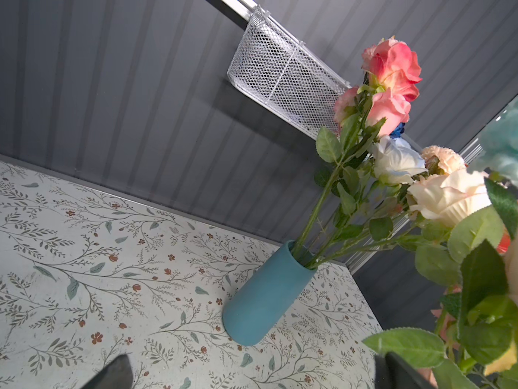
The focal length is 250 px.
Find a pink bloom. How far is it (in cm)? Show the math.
Location: (390, 106)
Edge pixels: (375, 94), (396, 126)
Size in pixels = √((396 - 375)² + (126 - 94)²) = 38 px
Real size ≈ 5.0 cm
Depth = focal length × real size / size in pixels = 250 × 5.0 / 38 = 32.9 cm
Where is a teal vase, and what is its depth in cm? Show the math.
Location: (268, 294)
Edge pixels: (250, 278), (286, 311)
Size in pixels = √((286 - 250)² + (311 - 278)²) = 49 px
Real size ≈ 8.5 cm
Depth = focal length × real size / size in pixels = 250 × 8.5 / 49 = 43.4 cm
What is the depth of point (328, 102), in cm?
56.7
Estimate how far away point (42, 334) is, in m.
0.35
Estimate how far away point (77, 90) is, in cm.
49.7
